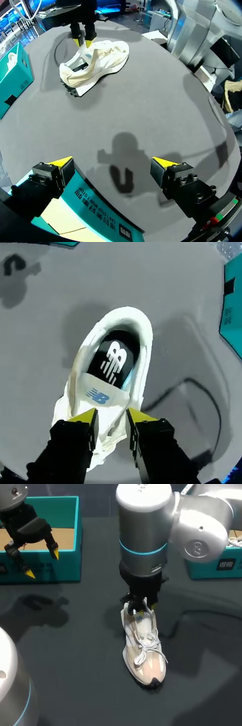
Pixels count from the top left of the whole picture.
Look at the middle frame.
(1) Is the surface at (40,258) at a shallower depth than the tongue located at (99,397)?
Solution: no
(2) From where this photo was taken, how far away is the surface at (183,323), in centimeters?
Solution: 25.1cm
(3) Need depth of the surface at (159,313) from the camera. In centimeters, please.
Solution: 24.2cm
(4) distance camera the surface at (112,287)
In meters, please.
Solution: 0.227m
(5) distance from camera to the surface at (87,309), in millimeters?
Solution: 222mm
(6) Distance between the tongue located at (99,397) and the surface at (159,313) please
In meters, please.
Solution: 0.196m
